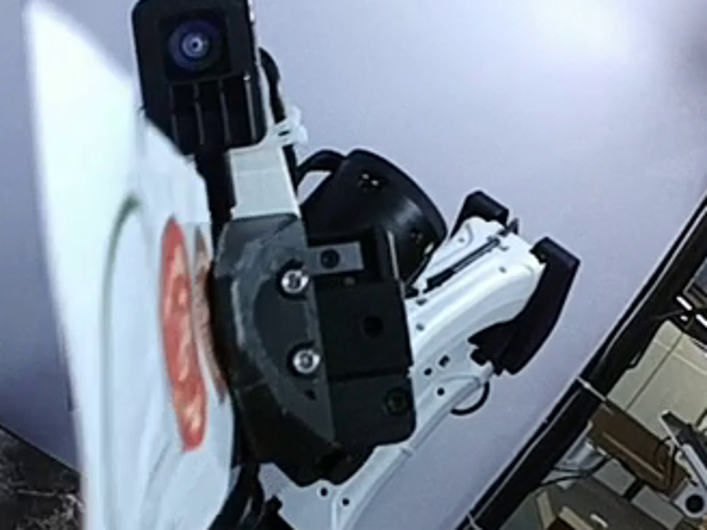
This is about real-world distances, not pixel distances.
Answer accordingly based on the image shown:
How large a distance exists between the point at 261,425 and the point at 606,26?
0.70m

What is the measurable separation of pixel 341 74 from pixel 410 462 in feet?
1.38

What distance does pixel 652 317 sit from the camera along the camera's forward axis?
77.6cm

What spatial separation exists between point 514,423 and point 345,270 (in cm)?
62.9

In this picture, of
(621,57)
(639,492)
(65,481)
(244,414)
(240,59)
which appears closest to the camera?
(244,414)

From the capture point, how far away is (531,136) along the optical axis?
74.2 centimetres

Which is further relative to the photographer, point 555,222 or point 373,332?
point 555,222

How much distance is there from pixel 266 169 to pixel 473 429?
642mm

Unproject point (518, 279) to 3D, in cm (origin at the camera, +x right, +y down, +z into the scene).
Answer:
(10.8, 0.8, 47.9)

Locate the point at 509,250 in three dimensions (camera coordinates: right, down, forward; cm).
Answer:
(10.5, -1.0, 49.3)

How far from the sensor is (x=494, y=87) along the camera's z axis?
0.73 meters

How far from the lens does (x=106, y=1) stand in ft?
2.20

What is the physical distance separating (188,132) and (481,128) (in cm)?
56.3

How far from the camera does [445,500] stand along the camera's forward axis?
31.98 inches

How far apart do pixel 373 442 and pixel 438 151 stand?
0.56m

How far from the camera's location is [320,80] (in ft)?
2.33

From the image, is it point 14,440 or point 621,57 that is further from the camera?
point 621,57

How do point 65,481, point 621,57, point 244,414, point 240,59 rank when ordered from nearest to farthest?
1. point 244,414
2. point 240,59
3. point 65,481
4. point 621,57

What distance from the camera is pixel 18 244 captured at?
0.70 m

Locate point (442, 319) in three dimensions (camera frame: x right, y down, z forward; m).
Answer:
(0.052, 0.031, 0.426)

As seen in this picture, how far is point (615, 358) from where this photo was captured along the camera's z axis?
783 millimetres

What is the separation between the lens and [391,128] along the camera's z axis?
2.380 feet

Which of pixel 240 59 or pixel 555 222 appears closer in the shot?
pixel 240 59
